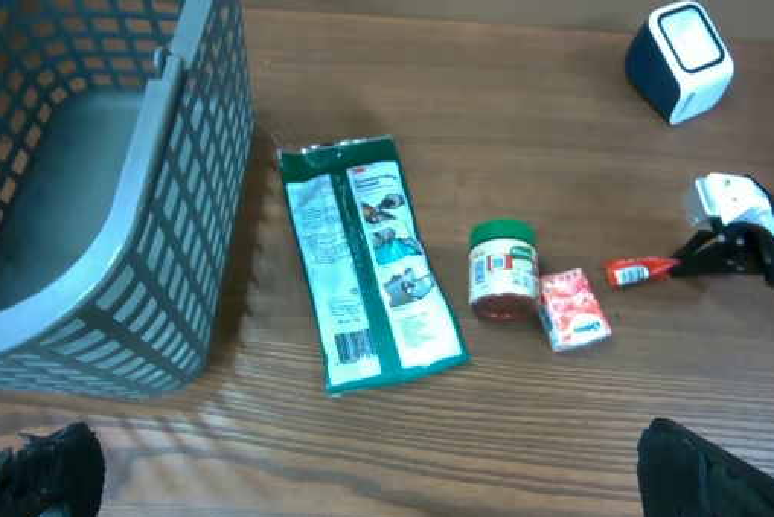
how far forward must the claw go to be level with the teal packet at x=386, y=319 Around 34.7 cm to go.
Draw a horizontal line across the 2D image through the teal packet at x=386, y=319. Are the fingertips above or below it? In the 2D image, the fingertips are below the teal packet at x=386, y=319.
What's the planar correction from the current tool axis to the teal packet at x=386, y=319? It's 0.4 cm to the right and 18.1 cm down in the gripper's frame.
